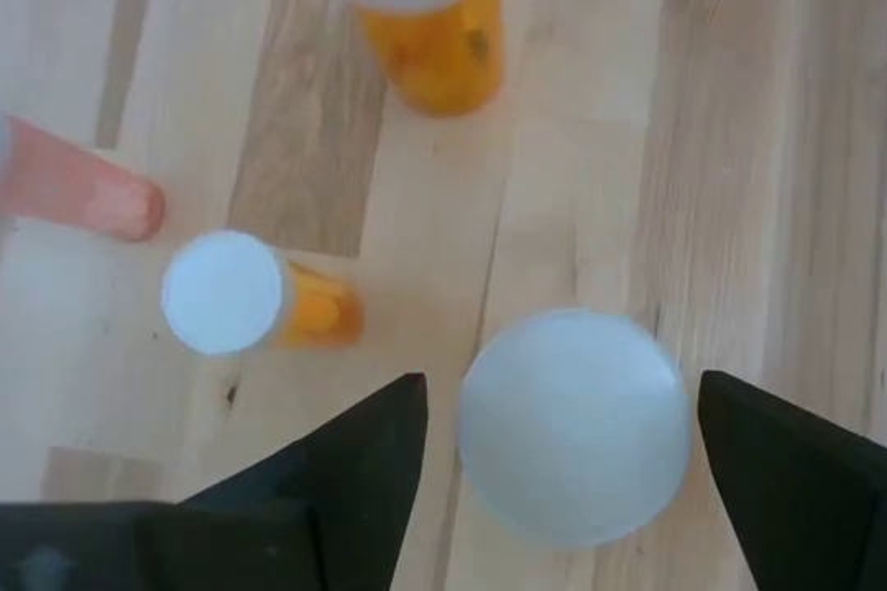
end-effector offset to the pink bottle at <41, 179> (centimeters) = left by 12.9; up by 3.7; forward by 4.1
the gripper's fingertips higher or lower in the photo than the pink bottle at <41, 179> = lower
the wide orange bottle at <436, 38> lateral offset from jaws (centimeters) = left by 2.7
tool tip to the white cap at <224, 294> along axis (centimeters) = 0.9
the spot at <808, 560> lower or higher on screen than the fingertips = lower
